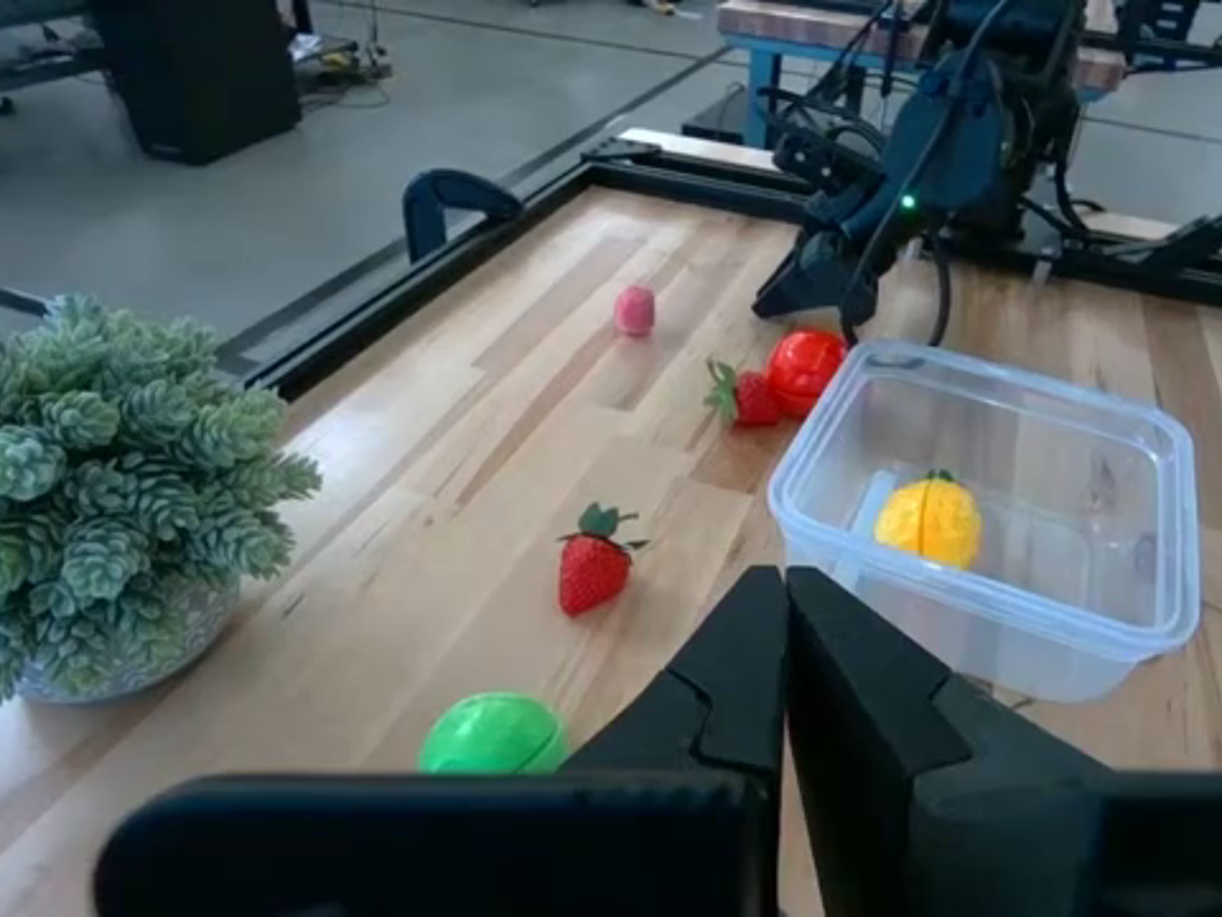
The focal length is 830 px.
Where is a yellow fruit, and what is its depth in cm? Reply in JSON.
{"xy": [927, 526], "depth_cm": 37.8}
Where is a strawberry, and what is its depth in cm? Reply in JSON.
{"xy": [594, 574], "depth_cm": 36.5}
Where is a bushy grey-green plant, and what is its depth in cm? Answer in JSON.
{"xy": [95, 472], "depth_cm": 25.6}
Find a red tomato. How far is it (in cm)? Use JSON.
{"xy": [808, 355], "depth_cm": 48.8}
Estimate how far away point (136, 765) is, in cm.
29.8
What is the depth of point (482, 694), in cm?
30.7
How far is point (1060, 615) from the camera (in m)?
0.299
